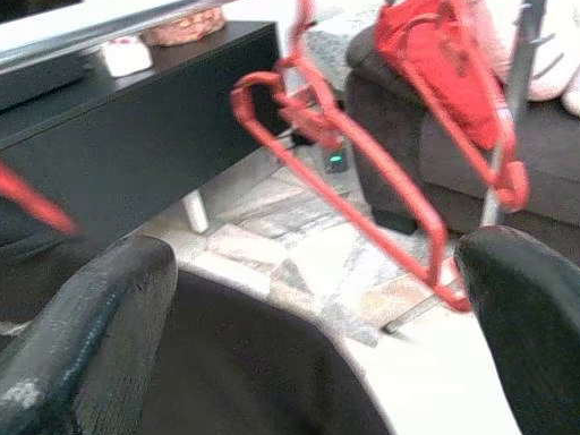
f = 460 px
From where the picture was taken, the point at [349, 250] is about one hundred twenty-nine centimetres away.
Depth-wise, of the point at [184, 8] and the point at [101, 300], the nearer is the point at [101, 300].
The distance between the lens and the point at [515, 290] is eight centimetres.
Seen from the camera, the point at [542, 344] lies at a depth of seven centimetres.
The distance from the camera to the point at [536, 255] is eight centimetres.
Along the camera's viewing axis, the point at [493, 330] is nine centimetres out.
